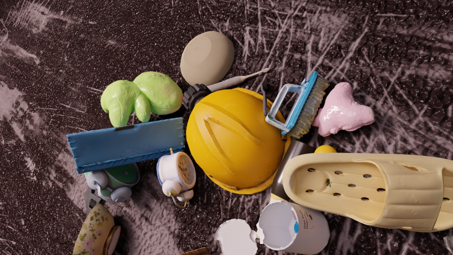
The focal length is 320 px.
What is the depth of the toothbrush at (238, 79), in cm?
74.3
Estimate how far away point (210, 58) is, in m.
0.775
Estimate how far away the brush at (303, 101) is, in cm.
59.5
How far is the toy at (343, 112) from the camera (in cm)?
56.8
